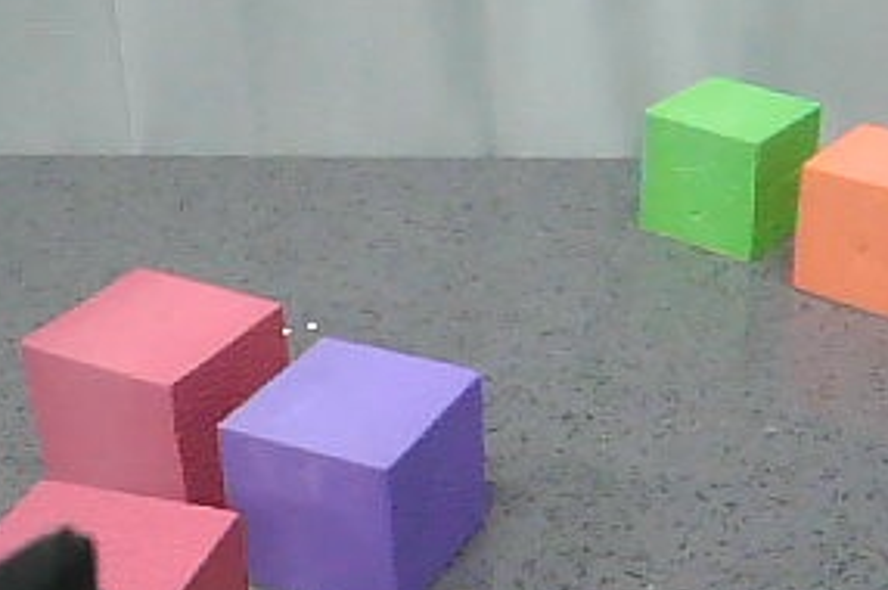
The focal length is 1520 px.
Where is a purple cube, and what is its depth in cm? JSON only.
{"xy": [358, 492], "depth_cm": 45.4}
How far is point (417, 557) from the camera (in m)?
0.48
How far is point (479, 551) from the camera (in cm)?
51.1
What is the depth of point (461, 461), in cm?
49.5
